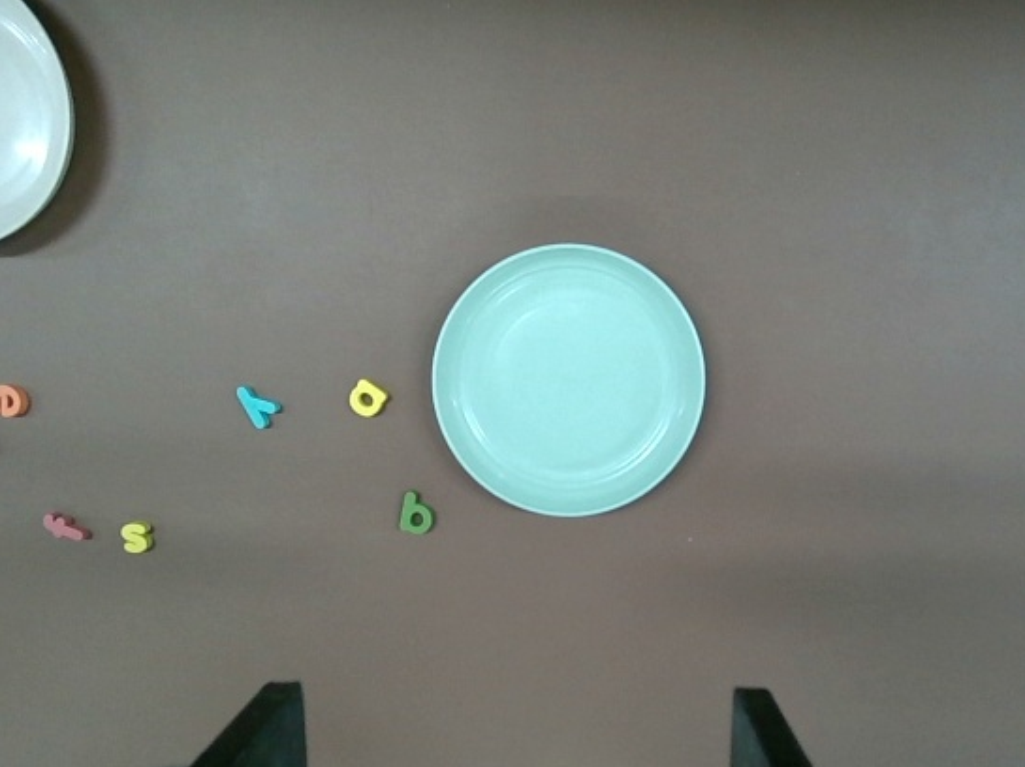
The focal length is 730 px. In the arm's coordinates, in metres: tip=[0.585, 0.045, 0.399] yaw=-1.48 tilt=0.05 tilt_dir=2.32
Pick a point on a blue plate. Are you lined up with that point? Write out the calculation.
Blue plate: pixel (570, 369)
Going straight down, the gripper lands at: (573, 442)
Offset right in the picture ≈ -0.001 m
Offset up in the picture ≈ 0.055 m
Picture right, in the arm's axes = (cos(yaw), sin(yaw)) = (cos(-1.48), sin(-1.48)) = (0.091, -0.996)
Picture up, in the arm's axes = (-sin(yaw), cos(yaw)) = (0.996, 0.091)
Move = offset right × picture right + offset up × picture up = -0.001 × (0.091, -0.996) + 0.055 × (0.996, 0.091) = (0.055, 0.006) m
Goal = tip + move = (0.585, 0.045) + (0.055, 0.006) = (0.640, 0.051) m
Distance to move = √(0.055² + 0.006²) = 0.055 m
Lined up (within 0.02 m)? 0.055 ≥ 0.02, so no
